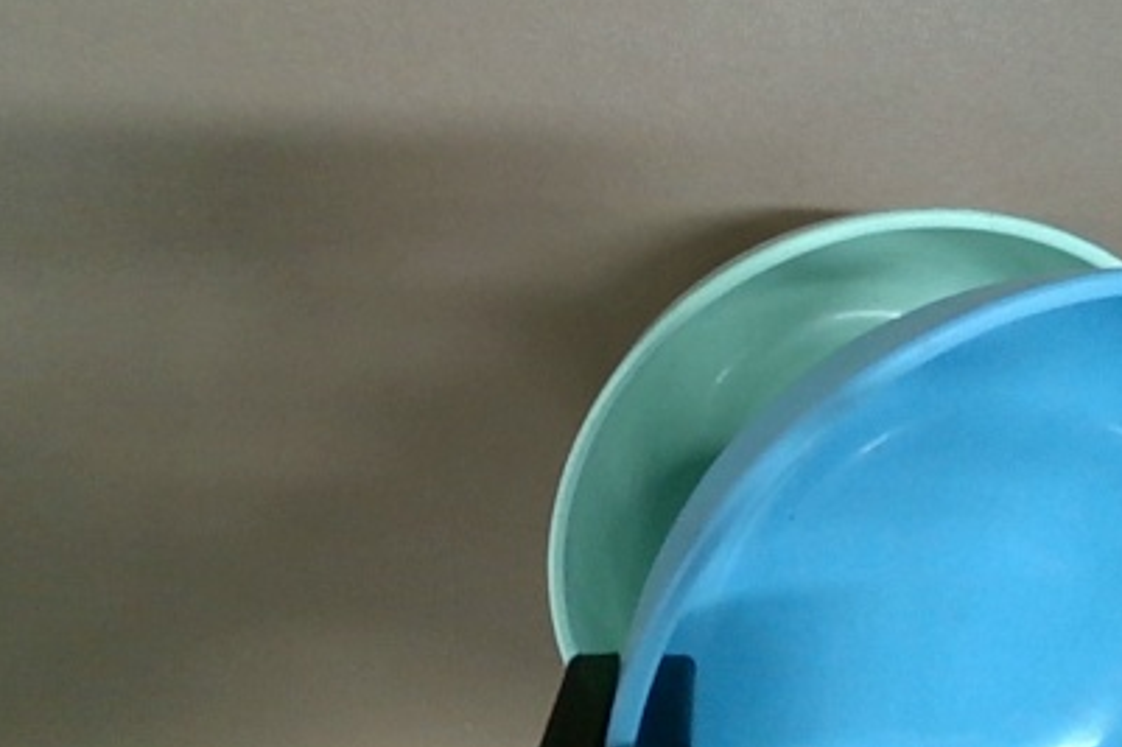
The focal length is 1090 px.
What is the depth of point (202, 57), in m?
0.22
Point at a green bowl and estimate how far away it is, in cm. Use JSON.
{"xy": [765, 317], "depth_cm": 22.3}
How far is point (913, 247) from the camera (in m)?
0.20
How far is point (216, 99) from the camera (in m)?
0.22
